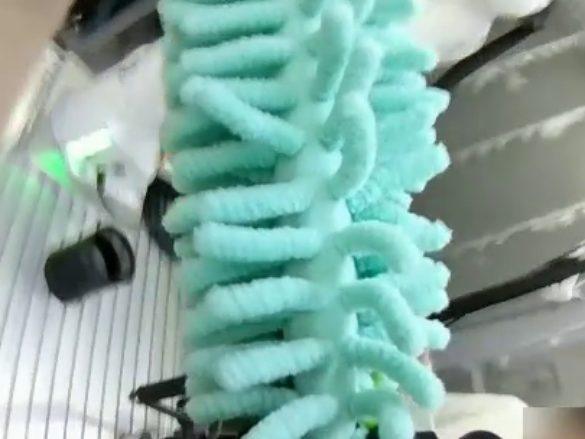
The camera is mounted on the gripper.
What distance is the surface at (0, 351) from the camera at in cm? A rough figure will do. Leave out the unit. 54
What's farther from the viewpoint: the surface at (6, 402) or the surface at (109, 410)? surface at (109, 410)
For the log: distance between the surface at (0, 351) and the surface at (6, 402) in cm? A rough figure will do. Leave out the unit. 6
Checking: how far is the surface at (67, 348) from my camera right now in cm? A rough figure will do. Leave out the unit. 64
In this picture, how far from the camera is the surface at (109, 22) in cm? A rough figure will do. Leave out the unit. 165
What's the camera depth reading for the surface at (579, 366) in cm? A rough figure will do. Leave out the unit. 208
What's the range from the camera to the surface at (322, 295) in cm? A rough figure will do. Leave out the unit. 10
